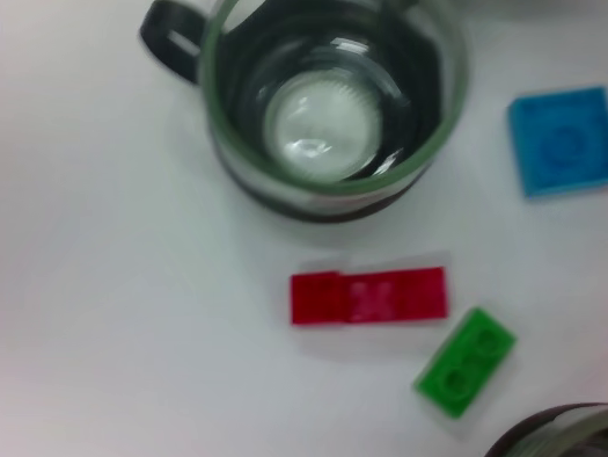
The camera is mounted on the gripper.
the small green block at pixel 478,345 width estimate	1.7 centimeters
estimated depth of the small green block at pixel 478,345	22.3 centimeters
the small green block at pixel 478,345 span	3.2 centimeters
